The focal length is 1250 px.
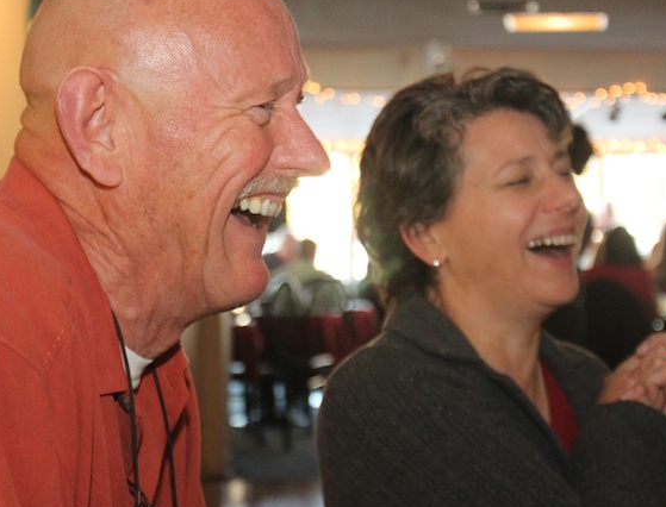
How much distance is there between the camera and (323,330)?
32.4ft

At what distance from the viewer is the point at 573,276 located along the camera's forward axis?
2117 millimetres

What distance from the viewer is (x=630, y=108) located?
1581cm

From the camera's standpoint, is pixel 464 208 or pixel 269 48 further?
pixel 464 208

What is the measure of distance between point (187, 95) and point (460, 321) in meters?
1.05

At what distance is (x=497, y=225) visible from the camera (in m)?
2.10

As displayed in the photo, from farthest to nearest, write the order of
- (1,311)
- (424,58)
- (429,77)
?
(424,58) → (429,77) → (1,311)

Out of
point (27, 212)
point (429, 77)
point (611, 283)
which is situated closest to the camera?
point (27, 212)

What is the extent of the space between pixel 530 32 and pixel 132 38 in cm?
1056

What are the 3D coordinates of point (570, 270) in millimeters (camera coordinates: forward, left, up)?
(2126, -399, -29)

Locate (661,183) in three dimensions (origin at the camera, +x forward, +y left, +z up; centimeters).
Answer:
(1872, -487, 104)

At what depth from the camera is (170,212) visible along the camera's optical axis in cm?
122

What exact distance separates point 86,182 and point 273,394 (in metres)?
8.91

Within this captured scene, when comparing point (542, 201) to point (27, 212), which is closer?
point (27, 212)

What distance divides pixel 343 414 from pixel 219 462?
599cm

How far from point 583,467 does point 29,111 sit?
3.23 ft

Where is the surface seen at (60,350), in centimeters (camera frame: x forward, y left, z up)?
(102, 22, -8)

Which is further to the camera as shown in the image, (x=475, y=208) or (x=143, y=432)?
(x=475, y=208)

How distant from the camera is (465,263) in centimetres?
213

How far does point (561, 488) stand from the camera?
1761 mm

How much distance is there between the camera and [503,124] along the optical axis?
213 cm

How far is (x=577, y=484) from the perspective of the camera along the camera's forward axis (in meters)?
1.87

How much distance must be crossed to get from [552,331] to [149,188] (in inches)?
117
